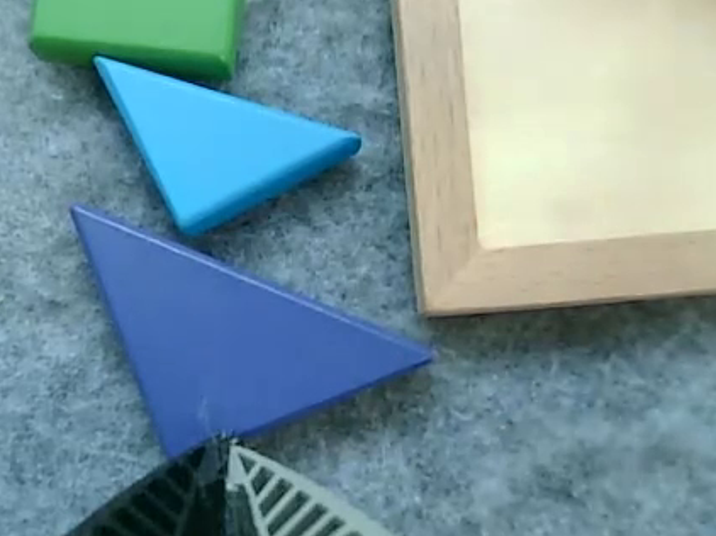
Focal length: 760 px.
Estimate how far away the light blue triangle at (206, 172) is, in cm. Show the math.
Actual span ≈ 2.4 cm
Endpoints: (188, 234), (231, 94)
Span in pixels = sqrt((231 - 188)^2 + (234 - 94)^2) = 146 px
Distance from the camera = focal length * actual span / span in pixels = 760 * 2.4 / 146 = 12.5 cm
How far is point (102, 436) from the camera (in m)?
0.13
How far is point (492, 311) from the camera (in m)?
0.12
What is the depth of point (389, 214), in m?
0.13
